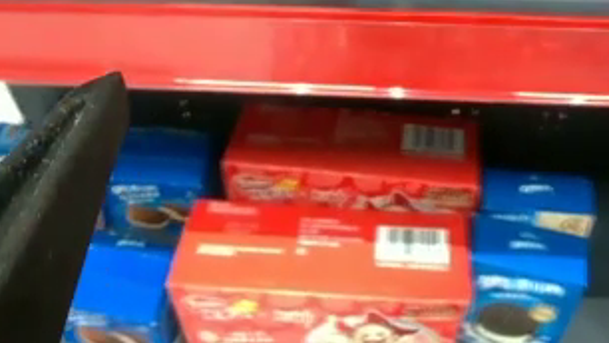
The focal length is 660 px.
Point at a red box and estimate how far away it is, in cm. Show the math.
Pixel: (321, 292)
Endpoints: (168, 283), (468, 300)
Size in pixels = sqrt((468 - 168)^2 + (300 - 283)^2) = 300 px
Actual size: about 22.7 cm
Depth = focal length * actual size / size in pixels = 660 * 22.7 / 300 = 49.9 cm
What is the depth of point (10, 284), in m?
0.083
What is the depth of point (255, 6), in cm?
29.1
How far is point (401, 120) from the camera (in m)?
0.603
